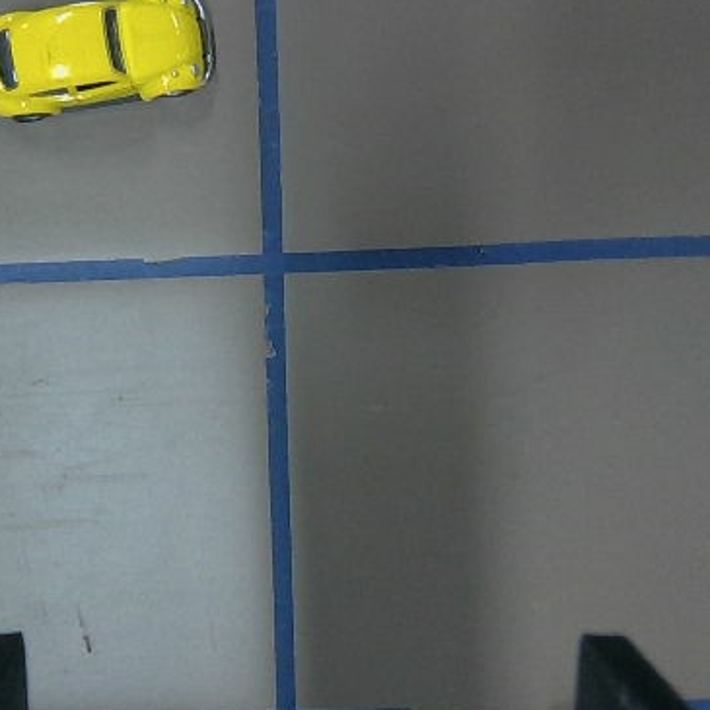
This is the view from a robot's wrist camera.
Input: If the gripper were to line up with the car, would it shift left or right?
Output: left
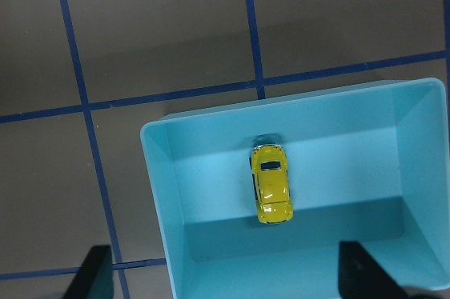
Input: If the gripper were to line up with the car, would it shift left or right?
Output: right
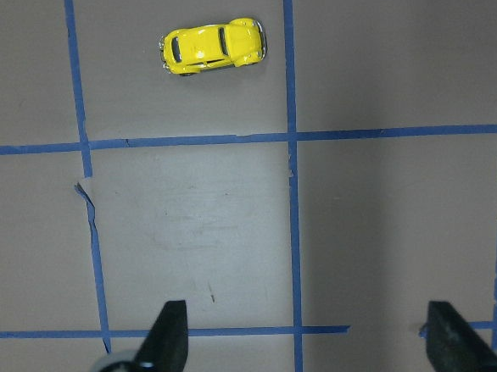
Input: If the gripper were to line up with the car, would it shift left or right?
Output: left
